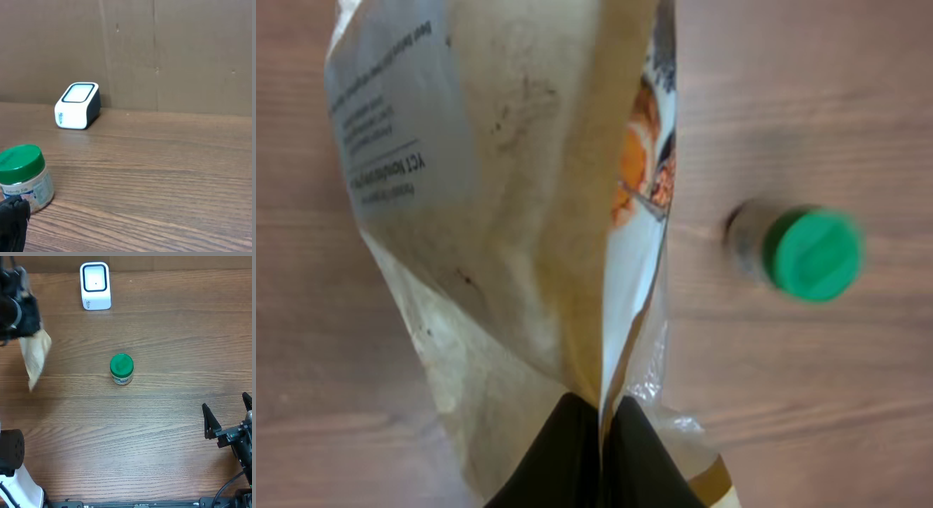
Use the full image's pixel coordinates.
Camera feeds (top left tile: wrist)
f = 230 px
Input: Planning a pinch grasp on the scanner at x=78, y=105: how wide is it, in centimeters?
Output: roughly 11.6 centimeters
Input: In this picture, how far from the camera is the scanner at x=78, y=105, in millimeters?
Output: roughly 558 millimeters
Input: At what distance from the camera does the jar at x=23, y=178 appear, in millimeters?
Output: roughly 303 millimeters
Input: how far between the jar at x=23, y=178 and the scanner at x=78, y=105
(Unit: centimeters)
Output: roughly 28.2 centimeters
